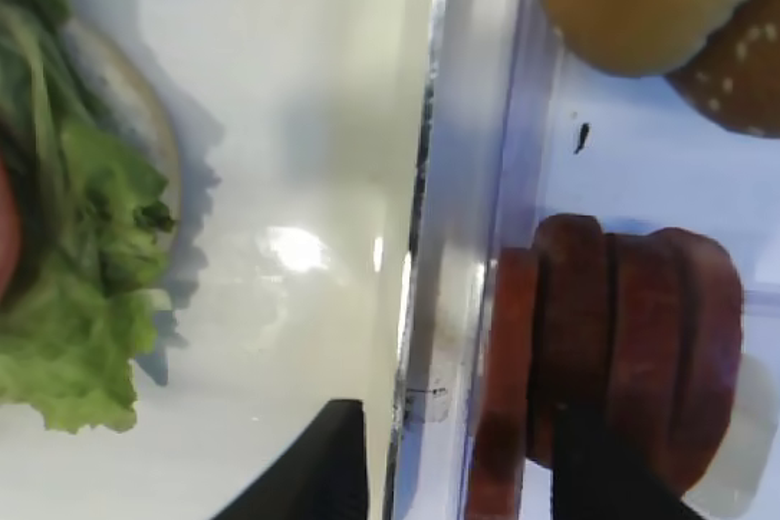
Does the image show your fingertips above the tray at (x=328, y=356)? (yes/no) No.
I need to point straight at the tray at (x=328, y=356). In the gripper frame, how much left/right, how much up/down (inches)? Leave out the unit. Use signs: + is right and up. -1.5, -1.0
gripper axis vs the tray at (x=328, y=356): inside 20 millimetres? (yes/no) No.
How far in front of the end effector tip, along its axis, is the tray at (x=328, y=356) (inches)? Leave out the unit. 3.1
